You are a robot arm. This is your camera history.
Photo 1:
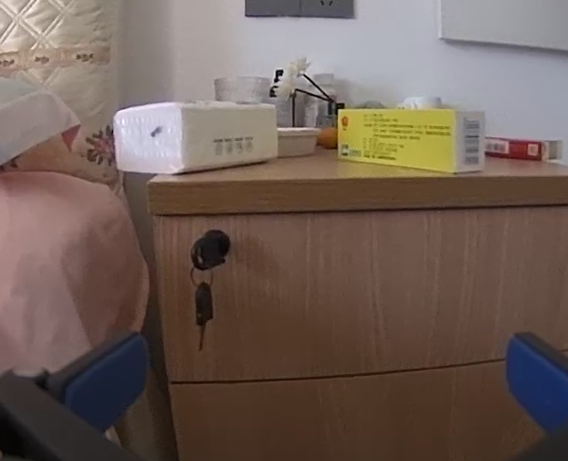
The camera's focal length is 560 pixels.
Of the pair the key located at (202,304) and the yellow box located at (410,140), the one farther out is the yellow box.
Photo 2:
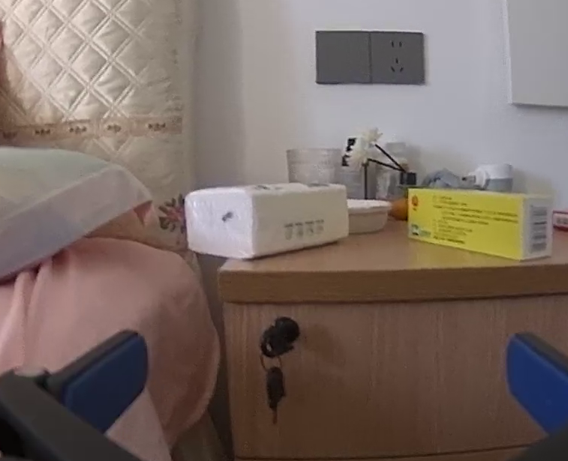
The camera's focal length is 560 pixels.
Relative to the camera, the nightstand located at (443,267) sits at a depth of 16.5 inches.
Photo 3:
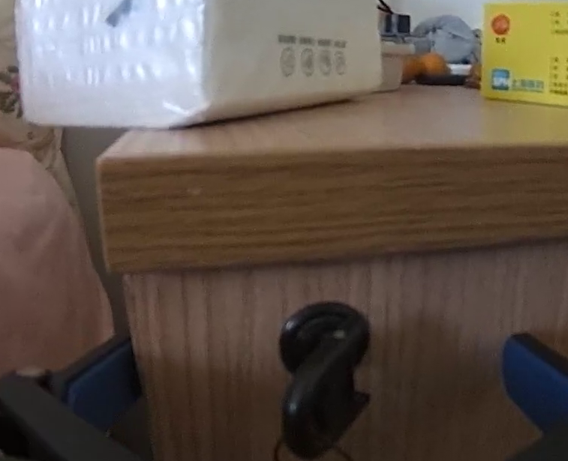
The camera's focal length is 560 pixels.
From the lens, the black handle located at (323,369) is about 4.5 inches away.
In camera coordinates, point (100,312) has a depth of 14.2 inches.
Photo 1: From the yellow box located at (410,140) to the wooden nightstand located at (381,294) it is 5.5 inches.
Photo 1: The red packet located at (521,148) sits 23.0 inches from the camera.
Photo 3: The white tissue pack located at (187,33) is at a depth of 5.7 inches.
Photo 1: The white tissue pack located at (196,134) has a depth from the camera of 18.1 inches.
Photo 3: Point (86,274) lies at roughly 14.1 inches from the camera.
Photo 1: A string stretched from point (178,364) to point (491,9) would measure 29.7 inches.
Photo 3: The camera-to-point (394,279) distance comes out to 5.4 inches.
